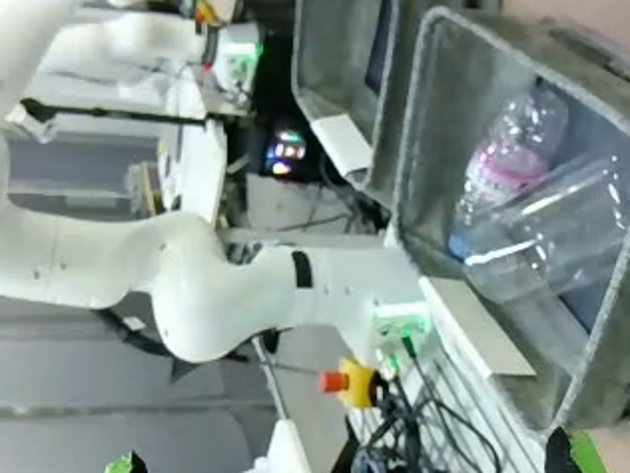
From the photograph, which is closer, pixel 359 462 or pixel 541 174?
pixel 541 174

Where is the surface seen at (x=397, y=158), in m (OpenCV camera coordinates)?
(0.078, -0.074, 0.677)

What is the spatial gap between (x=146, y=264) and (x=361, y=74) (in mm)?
365

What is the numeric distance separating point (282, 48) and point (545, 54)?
5.263 feet

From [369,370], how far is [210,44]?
124.3 cm

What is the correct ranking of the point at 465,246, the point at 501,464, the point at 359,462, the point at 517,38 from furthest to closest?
the point at 359,462, the point at 501,464, the point at 465,246, the point at 517,38

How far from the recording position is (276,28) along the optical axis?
1913mm

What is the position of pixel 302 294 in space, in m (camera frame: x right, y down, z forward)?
(-0.018, 0.077, 0.971)

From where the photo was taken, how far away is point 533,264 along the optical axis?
546 mm

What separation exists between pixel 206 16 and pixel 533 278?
175.3 centimetres

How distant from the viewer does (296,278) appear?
96.7cm

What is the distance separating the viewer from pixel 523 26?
0.520 meters

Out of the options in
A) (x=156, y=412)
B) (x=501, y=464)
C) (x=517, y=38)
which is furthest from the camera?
(x=156, y=412)

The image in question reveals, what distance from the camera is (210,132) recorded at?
2228 mm

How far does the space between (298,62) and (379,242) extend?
0.967ft

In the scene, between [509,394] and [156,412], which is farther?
[156,412]

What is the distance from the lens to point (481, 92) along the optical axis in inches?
23.17

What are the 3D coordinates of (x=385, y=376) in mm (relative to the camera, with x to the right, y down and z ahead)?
(105, 206, 1054)

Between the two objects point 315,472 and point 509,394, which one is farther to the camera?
point 315,472

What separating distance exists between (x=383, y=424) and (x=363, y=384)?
78 millimetres

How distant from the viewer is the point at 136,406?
12.991 ft

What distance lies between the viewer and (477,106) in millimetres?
594

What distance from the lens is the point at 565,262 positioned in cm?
51.6
